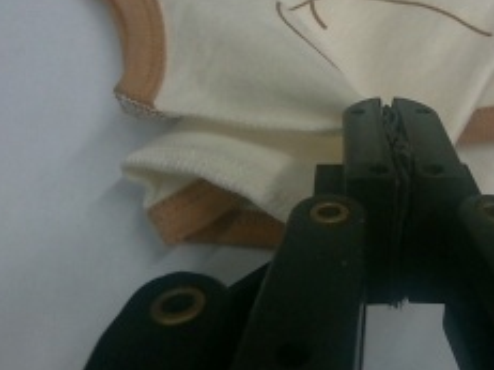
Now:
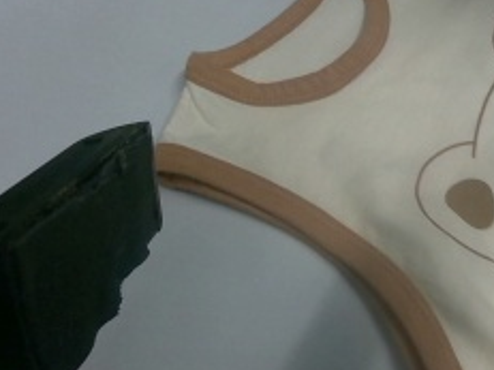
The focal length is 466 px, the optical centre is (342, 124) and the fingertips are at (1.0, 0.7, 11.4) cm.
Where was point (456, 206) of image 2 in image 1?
out of view
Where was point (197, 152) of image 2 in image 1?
out of view
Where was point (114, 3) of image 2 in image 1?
out of view
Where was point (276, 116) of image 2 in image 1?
out of view
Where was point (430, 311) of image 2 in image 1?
[161, 23]
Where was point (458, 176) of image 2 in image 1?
out of view
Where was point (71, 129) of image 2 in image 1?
out of view
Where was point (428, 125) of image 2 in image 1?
out of view
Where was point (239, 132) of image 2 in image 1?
out of view
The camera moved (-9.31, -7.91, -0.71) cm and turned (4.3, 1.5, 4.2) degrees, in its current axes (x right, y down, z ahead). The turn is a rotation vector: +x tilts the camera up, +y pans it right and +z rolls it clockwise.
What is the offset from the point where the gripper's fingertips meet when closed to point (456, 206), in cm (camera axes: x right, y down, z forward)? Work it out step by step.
In image 1: out of view, so can't triangulate
Depth by eye ≈ 18.9 cm
Right of the camera = (x − centre x) × depth ÷ focal length = (456 − 342) × 18.9 ÷ 466 = 4.6 cm
Down from the camera = (y − centre y) × depth ÷ focal length = (206 − 124) × 18.9 ÷ 466 = 3.3 cm
Offset = (right, down, depth) − fingertips = (4.6, 3.3, 18.9) − (1.0, 0.7, 11.4) = (3.6, 2.6, 7.5) cm
Between the fingers? no
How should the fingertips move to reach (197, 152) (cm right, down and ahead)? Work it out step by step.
In image 1: out of view, so can't triangulate
Depth by eye ≈ 18.5 cm
Right of the camera = (x − centre x) × depth ÷ focal length = (197 − 342) × 18.5 ÷ 466 = -5.8 cm
Down from the camera = (y − centre y) × depth ÷ focal length = (152 − 124) × 18.5 ÷ 466 = 1.1 cm
Offset = (right, down, depth) − fingertips = (-5.8, 1.1, 18.5) − (1.0, 0.7, 11.4) = (-6.8, 0.4, 7.1) cm
Between the fingers? no
